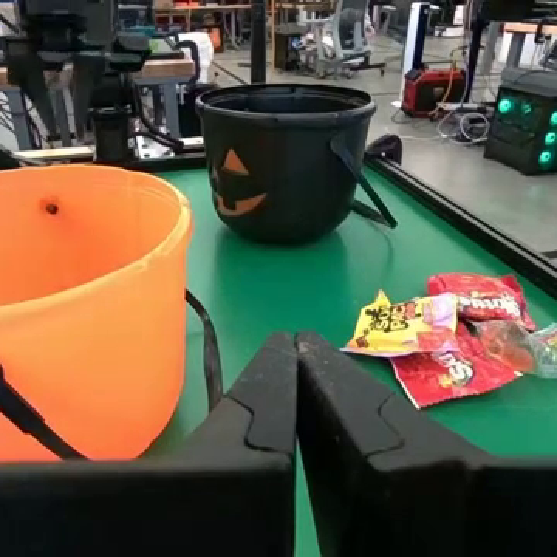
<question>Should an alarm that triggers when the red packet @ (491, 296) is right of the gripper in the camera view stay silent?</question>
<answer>No</answer>
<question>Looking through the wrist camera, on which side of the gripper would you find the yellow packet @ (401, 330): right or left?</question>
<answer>Right</answer>
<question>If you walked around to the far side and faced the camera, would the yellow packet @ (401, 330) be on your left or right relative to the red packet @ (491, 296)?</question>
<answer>Right</answer>
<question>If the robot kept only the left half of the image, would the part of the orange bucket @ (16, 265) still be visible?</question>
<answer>Yes</answer>
